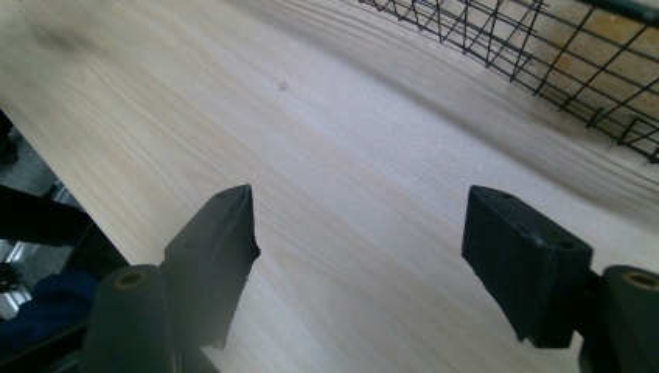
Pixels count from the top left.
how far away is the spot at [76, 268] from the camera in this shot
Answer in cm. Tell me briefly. The spot at [76, 268] appears at a camera distance of 42.9 cm.
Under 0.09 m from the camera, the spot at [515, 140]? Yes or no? no
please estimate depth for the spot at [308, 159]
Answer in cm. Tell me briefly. The spot at [308, 159] appears at a camera distance of 19.0 cm.
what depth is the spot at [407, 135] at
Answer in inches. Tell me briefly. Relative to the camera, the spot at [407, 135] sits at a depth of 6.8 in.
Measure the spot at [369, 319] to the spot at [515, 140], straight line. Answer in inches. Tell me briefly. Taking depth into account, the spot at [369, 319] and the spot at [515, 140] are 4.3 in apart.
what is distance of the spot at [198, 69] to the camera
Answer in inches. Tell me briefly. Relative to the camera, the spot at [198, 69] sits at a depth of 9.0 in.
